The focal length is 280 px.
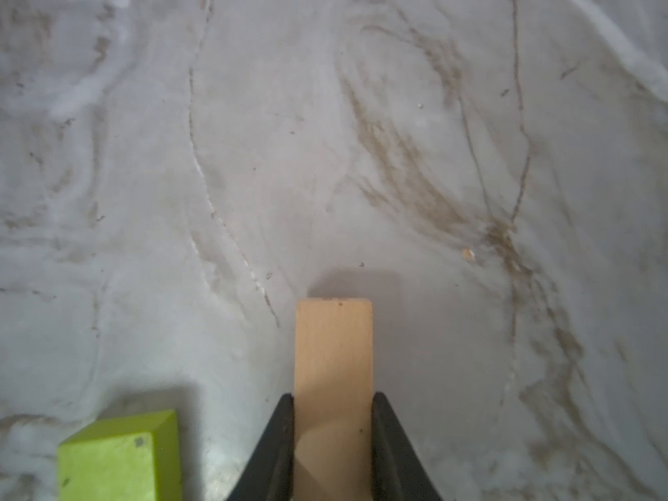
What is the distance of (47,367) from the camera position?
3.99 inches

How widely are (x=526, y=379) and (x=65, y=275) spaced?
176 mm

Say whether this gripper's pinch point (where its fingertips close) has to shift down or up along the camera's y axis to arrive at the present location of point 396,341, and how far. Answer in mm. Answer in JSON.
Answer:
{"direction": "up", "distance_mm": 18}

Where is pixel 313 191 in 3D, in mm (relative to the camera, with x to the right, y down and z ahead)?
(-8, -22, 109)

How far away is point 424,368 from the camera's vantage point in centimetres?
10.6

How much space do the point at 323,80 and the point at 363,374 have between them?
0.104 metres

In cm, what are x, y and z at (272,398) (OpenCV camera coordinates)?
(-2.3, 5.1, 10.3)

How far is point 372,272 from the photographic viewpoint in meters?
0.108

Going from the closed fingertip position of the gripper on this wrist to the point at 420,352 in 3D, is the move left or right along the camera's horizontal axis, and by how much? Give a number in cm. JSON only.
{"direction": "right", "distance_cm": 3.4}

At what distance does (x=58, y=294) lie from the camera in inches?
4.07

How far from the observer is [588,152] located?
11.4 cm

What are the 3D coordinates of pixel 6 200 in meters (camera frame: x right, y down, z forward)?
(-0.123, -0.018, 0.105)

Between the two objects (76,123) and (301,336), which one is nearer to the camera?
(301,336)

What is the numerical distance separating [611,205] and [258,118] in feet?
0.474

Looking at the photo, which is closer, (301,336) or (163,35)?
(301,336)

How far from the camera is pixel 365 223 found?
109mm

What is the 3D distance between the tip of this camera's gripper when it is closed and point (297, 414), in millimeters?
15

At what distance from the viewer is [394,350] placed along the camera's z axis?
0.347ft

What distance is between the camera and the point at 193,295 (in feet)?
0.344

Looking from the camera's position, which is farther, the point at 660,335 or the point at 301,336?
the point at 660,335

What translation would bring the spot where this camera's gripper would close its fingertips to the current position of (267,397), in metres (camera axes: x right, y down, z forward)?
(-0.023, 0.000, 0.008)

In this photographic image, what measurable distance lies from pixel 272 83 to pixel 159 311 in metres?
0.093

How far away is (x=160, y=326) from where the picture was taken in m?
0.104

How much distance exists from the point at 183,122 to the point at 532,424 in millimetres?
171

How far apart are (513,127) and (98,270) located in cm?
16.9
